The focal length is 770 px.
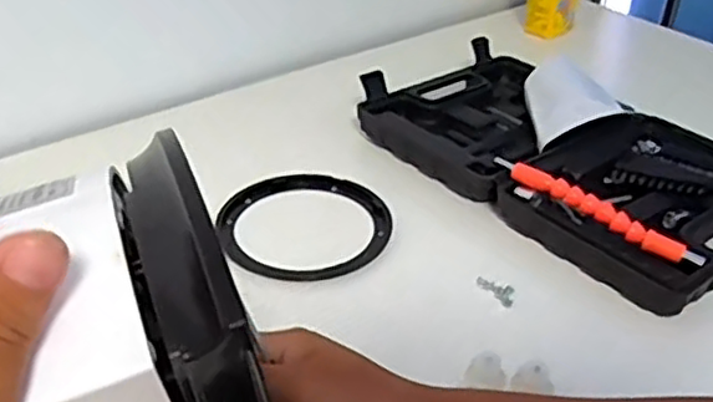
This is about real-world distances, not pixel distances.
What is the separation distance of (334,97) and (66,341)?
2.084ft

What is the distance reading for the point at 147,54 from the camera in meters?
1.14

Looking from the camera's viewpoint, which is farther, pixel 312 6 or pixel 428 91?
pixel 312 6

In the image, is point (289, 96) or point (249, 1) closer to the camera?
point (289, 96)

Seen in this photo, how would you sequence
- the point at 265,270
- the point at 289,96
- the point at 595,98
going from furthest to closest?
the point at 289,96 → the point at 595,98 → the point at 265,270

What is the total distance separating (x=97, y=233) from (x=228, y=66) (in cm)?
106.6

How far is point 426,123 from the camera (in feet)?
2.39

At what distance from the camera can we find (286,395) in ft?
1.15

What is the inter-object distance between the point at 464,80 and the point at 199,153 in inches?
11.11

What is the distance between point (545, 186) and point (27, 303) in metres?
0.48

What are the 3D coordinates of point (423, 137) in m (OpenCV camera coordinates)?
(0.060, -0.057, 0.688)

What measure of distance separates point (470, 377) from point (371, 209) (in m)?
0.19

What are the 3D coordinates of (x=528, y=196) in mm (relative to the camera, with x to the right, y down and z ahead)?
(135, -4, 605)

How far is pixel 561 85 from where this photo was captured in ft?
2.29

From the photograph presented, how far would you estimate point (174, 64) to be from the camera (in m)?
1.19

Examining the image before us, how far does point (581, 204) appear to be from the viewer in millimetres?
578

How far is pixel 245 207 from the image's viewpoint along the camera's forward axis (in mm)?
634

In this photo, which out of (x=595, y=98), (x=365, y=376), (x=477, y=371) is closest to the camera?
(x=365, y=376)

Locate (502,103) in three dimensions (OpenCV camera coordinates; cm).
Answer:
(14.9, -9.9, 79.0)

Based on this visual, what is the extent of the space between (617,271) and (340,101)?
1.175 ft

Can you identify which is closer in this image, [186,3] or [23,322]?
[23,322]

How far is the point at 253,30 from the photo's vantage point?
1206 millimetres

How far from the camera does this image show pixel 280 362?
368mm
